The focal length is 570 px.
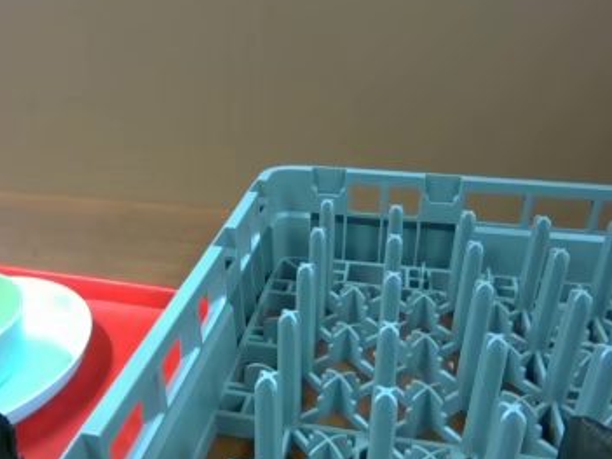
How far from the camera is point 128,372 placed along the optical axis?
0.238m

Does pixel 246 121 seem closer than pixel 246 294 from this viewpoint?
No

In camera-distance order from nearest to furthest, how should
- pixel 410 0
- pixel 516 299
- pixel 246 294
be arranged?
pixel 246 294 < pixel 516 299 < pixel 410 0

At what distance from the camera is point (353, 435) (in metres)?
0.322

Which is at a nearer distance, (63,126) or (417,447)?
(417,447)

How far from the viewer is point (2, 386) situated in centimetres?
35.8

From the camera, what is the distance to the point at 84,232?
1.952 feet

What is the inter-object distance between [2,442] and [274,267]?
39.6 centimetres

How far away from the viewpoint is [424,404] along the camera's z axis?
0.331 meters

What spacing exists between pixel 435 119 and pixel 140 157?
333 millimetres

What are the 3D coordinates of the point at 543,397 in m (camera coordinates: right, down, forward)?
(0.146, 0.104, 0.353)

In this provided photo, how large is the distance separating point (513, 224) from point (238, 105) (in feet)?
1.007

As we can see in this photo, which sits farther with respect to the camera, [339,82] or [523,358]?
[339,82]

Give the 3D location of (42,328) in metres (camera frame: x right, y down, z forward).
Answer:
(-0.197, 0.074, 0.414)

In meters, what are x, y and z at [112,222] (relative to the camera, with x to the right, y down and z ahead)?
(-0.214, -0.008, 0.619)

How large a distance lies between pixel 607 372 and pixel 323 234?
0.191 meters

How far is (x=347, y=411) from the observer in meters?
0.340

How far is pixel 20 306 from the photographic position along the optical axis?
1.180 feet

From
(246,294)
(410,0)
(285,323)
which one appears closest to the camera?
(285,323)

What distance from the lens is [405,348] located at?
387 millimetres

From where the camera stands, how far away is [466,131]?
579 mm

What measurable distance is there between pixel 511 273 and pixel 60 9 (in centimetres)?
53.0

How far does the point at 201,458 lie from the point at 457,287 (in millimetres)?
239
